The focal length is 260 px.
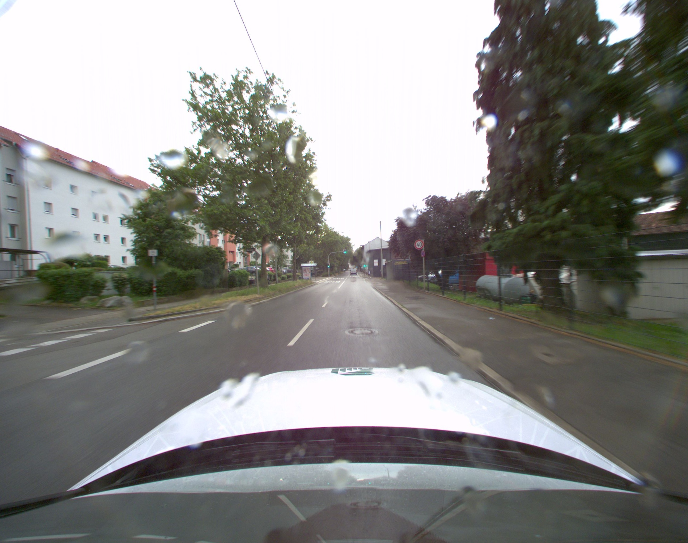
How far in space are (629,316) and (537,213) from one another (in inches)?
176

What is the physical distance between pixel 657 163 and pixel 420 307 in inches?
268

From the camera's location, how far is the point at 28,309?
12009 mm

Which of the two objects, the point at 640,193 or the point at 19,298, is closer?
the point at 640,193

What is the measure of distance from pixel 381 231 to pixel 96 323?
3292cm

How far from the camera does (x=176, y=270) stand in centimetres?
1703

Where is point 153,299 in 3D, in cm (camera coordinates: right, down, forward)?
(-1130, 169, 1493)

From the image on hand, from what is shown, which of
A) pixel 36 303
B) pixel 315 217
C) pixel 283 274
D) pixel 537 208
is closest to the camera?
pixel 537 208

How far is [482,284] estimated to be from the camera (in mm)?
13453

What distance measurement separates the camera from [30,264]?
85.1 feet

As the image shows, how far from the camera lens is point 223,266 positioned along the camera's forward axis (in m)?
24.6

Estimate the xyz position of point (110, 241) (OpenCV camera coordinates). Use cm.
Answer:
(-3200, -381, 3458)

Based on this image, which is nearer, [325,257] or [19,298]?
[19,298]

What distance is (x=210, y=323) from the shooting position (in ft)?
26.5

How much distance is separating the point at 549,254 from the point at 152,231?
24.3 m

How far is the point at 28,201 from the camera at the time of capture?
25934 mm

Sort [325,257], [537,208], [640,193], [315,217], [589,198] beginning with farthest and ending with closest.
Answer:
[325,257] > [315,217] > [537,208] > [589,198] > [640,193]

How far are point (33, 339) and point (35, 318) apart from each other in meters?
4.75

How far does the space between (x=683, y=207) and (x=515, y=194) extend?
3.74m

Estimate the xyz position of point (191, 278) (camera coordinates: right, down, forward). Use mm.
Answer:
(-11335, 595, 18574)

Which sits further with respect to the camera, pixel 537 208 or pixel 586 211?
pixel 537 208

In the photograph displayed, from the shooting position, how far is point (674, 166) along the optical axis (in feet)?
11.7

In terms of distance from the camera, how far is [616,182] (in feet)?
14.5
